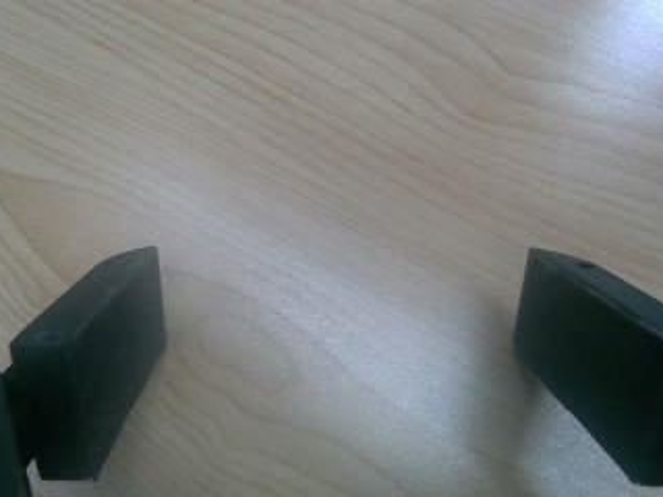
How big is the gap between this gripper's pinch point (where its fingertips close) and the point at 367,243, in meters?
0.012

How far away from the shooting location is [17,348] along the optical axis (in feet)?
0.186

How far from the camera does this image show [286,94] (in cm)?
13.8

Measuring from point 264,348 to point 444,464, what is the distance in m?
0.044

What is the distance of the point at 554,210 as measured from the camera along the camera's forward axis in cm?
12.4

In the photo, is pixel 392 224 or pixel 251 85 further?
pixel 251 85

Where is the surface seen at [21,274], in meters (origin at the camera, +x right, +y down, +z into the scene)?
(-0.076, 0.006, 0.105)

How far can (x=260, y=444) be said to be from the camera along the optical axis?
0.091 meters

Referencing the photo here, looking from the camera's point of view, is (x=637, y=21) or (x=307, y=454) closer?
(x=307, y=454)

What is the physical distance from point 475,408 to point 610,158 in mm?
85

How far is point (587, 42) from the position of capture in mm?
157

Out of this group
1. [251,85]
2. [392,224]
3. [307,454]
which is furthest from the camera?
[251,85]

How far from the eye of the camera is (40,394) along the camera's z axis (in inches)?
2.30

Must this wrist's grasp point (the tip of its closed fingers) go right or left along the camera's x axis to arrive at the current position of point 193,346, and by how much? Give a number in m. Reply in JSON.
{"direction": "left", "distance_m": 0.032}

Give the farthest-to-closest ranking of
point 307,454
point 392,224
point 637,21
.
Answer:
1. point 637,21
2. point 392,224
3. point 307,454

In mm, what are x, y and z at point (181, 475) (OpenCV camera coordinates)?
(-30, 45, 87)

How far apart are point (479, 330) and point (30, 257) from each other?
110mm

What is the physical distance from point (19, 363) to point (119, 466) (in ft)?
0.136

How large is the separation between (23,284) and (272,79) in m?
0.091

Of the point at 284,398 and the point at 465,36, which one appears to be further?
the point at 465,36

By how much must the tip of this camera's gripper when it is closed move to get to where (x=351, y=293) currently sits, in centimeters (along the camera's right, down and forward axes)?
(0.4, 0.4, -0.4)

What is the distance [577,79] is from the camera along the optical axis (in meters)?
0.148

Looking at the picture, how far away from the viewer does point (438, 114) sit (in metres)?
0.138

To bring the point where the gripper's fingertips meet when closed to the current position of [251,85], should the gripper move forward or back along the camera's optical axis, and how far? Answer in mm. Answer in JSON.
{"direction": "forward", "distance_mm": 26}

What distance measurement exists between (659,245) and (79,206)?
15.1 centimetres

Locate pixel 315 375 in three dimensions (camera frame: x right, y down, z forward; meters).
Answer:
(-0.004, 0.028, 0.099)

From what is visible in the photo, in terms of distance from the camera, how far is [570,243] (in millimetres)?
119
